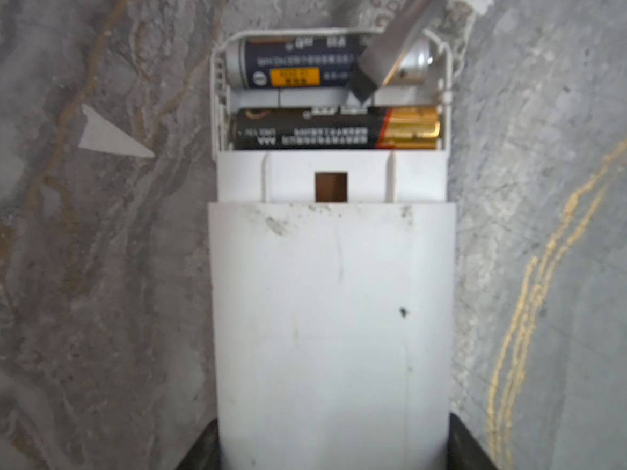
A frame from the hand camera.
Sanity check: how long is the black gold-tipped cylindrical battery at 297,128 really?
Estimated 4.5cm.
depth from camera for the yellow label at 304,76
It's roughly 7.7cm from the lens.
